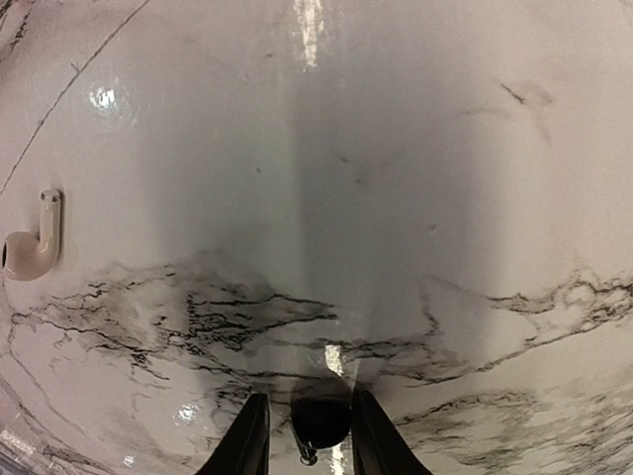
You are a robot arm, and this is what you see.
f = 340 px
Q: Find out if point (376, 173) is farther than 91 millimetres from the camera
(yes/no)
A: No.
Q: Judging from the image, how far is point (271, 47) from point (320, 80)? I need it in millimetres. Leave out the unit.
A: 12
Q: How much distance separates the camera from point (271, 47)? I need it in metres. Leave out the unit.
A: 0.061
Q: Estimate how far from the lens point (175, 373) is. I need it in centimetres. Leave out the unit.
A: 9.8
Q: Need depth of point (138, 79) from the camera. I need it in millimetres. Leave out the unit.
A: 66
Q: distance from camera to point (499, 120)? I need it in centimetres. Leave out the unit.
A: 6.1
